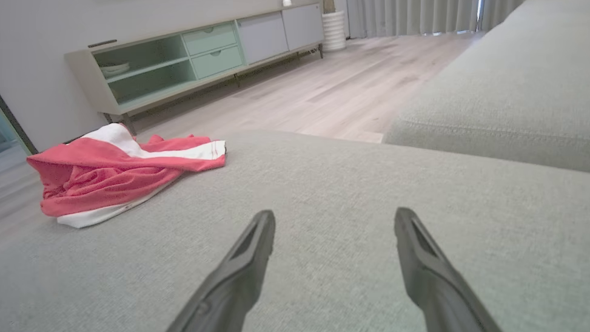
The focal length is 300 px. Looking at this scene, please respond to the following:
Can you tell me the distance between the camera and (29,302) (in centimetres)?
22.9

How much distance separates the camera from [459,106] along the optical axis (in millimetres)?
445

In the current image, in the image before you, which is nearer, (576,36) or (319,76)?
(576,36)

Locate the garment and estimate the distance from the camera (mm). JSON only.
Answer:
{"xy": [118, 177], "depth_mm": 318}

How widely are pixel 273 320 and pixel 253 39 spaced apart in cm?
257.5

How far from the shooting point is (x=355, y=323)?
140 millimetres

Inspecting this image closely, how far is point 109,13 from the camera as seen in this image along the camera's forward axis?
2.00m

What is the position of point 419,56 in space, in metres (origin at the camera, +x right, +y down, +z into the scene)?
(1.013, -0.886, 2.408)

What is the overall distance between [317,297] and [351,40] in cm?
405.2

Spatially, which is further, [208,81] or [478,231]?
[208,81]

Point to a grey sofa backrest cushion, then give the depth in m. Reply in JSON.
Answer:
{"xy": [578, 85], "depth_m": 0.388}

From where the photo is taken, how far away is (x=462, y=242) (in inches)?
6.58

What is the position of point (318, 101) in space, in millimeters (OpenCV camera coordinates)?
(143, -390, 1857)

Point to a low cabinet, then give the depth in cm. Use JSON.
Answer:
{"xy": [196, 55], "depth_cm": 217.2}

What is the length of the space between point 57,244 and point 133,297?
0.15 meters

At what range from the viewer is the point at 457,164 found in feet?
0.86

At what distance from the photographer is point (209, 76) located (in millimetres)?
2263

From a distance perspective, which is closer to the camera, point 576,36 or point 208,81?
point 576,36

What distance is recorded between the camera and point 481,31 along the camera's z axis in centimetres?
294.8

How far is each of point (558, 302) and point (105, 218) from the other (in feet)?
1.19
